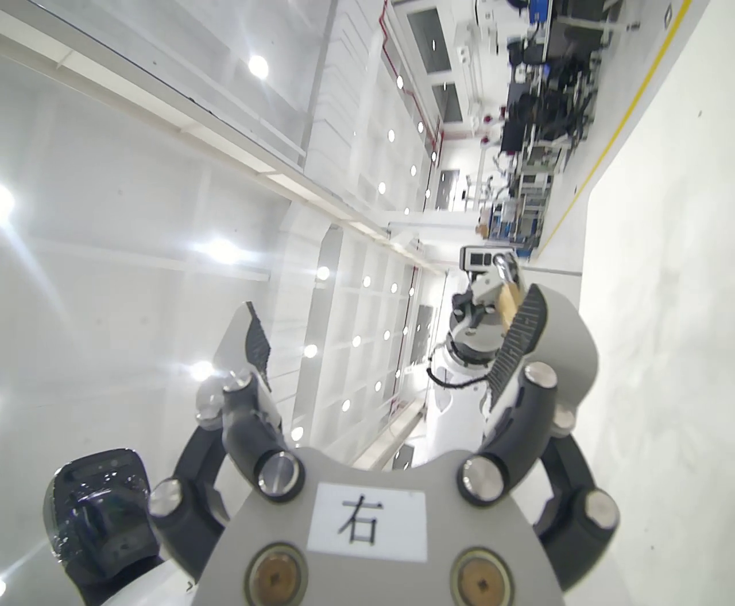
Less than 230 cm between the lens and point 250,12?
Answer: no
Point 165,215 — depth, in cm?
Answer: 310.7 cm
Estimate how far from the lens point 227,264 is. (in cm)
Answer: 367.4 cm
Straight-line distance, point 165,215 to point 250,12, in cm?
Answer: 282.2 cm
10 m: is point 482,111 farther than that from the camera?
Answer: no
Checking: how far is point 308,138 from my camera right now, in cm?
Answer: 410.6 cm
